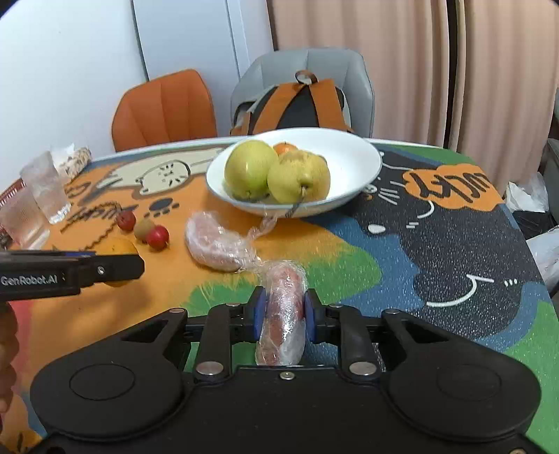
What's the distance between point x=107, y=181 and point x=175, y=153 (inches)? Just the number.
6.3
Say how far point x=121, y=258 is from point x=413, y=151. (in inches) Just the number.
16.3
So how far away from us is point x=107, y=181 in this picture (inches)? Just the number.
17.4
